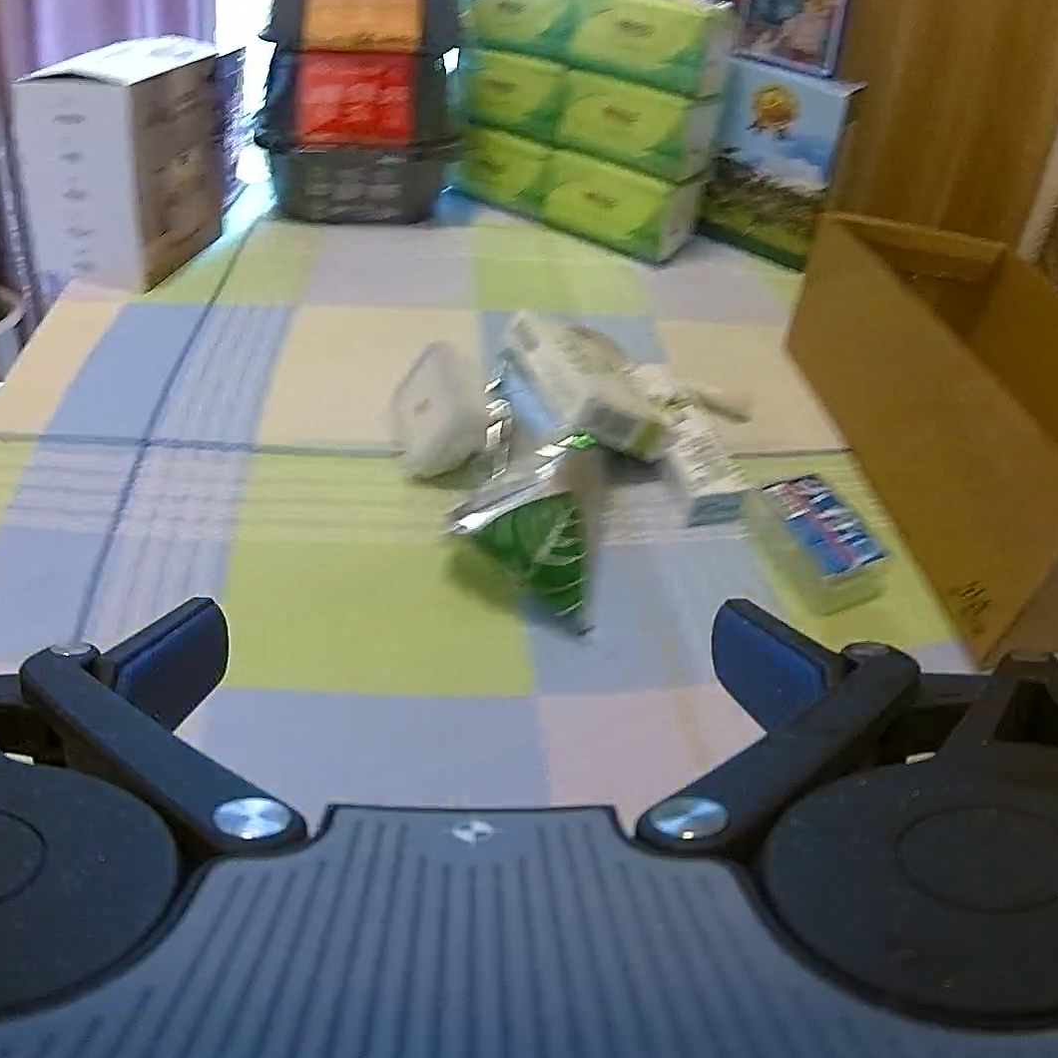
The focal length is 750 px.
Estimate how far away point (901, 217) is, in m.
0.883
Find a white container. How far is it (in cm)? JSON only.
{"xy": [431, 423], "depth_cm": 42.0}
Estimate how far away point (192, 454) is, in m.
0.430
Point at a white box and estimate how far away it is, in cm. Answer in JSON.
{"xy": [121, 153], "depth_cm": 49.4}
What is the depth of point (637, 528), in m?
0.416
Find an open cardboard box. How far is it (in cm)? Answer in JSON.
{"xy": [985, 428], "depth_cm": 33.9}
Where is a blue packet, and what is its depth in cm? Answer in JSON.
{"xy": [826, 539], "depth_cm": 37.3}
